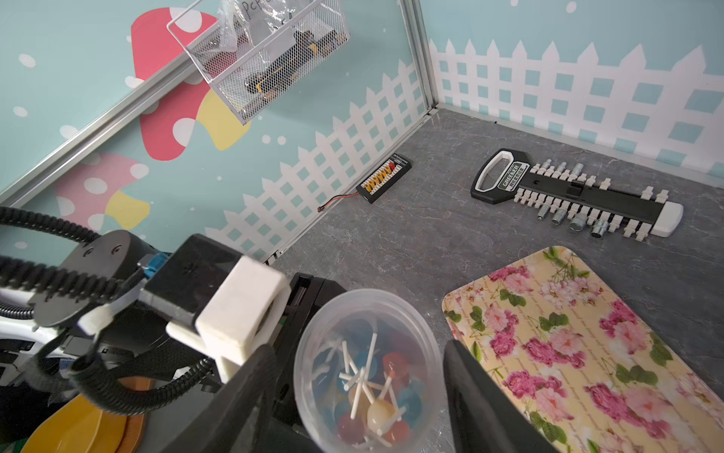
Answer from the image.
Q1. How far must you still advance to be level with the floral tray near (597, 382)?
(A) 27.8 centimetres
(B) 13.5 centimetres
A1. B

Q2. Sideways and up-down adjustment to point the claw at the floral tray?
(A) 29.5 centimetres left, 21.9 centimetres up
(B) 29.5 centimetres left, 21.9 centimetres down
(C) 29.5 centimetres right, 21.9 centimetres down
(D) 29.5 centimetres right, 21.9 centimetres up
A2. C

